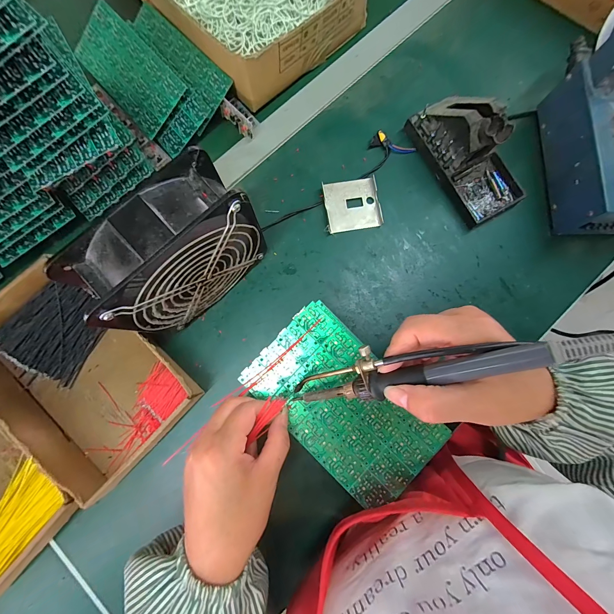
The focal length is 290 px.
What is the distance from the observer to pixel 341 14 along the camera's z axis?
14.15 inches

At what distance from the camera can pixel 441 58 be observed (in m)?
0.413

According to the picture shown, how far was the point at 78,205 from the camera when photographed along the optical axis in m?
0.354

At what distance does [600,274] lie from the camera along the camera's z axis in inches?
14.22

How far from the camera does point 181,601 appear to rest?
0.606ft

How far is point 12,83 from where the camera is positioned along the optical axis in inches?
9.15

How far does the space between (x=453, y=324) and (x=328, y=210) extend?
23.2cm

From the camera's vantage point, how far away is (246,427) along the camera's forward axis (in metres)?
0.223

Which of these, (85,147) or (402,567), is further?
(85,147)

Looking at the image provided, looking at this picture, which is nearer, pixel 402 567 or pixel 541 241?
pixel 402 567

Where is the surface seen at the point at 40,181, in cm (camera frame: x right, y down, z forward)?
(-28.0, -13.2, 30.1)

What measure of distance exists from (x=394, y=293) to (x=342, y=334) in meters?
0.116

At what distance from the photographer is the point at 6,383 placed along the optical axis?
12.60 inches

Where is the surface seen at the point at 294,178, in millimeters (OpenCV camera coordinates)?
(-16, -167, 372)

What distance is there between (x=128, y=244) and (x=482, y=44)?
1.773 ft

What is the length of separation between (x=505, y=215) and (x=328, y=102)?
0.909 feet

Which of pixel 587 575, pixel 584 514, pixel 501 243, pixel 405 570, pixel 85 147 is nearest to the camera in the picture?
pixel 587 575

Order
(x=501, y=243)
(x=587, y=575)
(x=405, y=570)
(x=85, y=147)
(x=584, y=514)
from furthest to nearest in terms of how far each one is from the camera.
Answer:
(x=501, y=243), (x=85, y=147), (x=405, y=570), (x=584, y=514), (x=587, y=575)

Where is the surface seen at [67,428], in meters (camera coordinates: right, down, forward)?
(-0.272, 0.139, 0.326)

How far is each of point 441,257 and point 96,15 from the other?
549 millimetres

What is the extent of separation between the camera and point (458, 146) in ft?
1.094

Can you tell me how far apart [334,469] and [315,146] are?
37.8cm

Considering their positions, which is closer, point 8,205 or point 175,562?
point 175,562
